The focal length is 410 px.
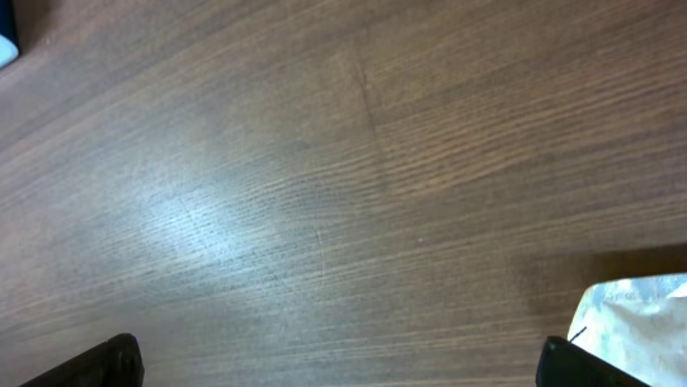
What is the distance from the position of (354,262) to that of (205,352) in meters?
0.12

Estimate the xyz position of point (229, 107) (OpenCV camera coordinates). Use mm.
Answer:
(-76, -57, 274)

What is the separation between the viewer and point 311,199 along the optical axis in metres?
0.25

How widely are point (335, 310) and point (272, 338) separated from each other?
0.155ft

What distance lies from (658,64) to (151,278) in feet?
1.05

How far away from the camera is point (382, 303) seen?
228 millimetres

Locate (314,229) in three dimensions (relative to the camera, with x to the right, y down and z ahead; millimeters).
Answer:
(-17, 21, 246)

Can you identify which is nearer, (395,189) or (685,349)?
(685,349)

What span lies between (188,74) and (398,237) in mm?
186

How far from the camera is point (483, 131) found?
215 mm

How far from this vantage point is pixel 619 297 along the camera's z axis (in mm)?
171

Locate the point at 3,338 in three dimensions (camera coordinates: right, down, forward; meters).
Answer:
(-0.294, 0.125, 0.346)

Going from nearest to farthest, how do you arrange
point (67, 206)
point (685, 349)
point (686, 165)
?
point (685, 349)
point (686, 165)
point (67, 206)

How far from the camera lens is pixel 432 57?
22.7 cm

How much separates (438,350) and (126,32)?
31.5 centimetres

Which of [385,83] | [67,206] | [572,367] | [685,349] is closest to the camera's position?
[572,367]

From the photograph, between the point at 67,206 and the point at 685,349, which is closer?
the point at 685,349

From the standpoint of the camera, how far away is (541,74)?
8.13 inches

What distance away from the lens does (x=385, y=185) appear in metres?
0.23

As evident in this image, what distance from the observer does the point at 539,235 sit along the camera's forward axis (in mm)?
202

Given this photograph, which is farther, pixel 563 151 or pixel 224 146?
pixel 224 146

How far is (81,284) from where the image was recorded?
0.32 metres

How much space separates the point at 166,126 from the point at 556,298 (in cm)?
26.7
